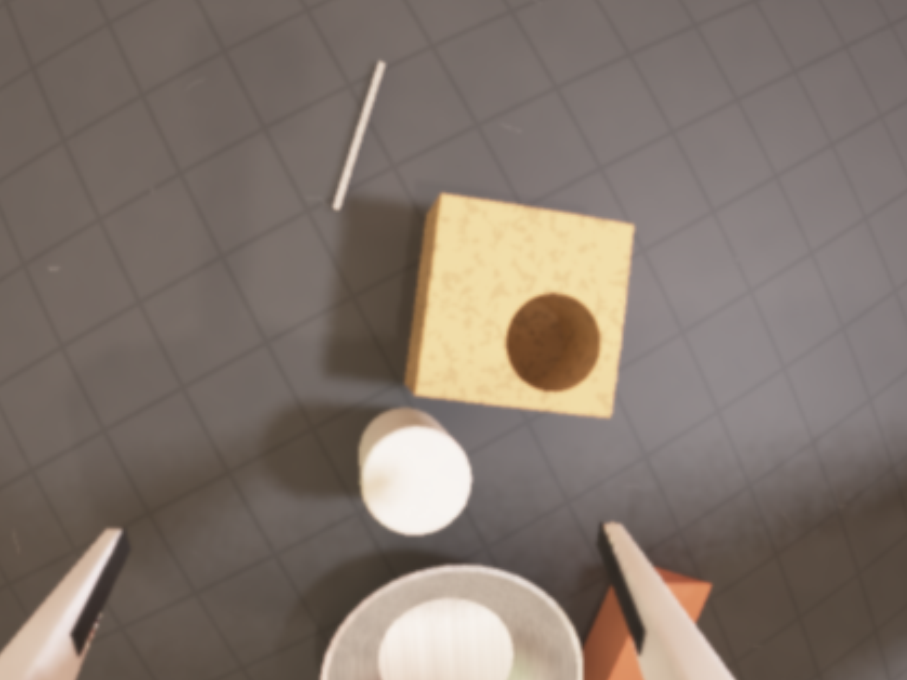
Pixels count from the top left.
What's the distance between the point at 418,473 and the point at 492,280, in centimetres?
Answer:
6.4 centimeters
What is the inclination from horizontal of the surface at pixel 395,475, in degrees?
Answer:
0 degrees
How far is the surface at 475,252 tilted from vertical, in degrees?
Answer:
90 degrees
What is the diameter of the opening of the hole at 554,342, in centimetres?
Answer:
3.2 centimeters
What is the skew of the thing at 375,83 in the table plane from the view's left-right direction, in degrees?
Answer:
74 degrees
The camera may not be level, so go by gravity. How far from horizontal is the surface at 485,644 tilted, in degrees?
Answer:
0 degrees
